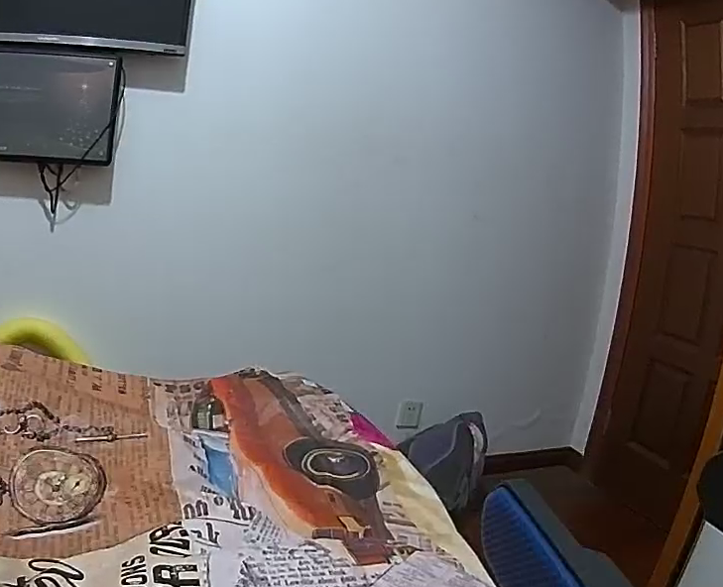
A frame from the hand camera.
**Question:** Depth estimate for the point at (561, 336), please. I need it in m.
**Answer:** 2.27 meters

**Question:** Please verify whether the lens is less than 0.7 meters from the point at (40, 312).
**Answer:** no

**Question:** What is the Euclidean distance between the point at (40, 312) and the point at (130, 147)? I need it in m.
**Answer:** 0.51 meters

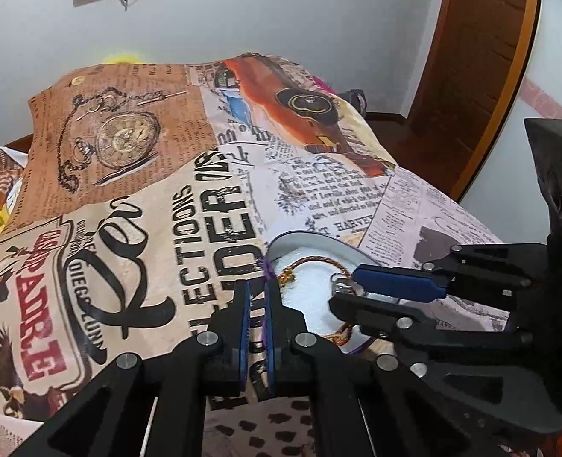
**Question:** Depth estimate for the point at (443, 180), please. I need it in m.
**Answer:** 1.52 meters

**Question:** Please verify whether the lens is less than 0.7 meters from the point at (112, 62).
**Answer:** no

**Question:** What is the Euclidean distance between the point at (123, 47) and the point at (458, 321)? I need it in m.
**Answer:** 1.45 meters

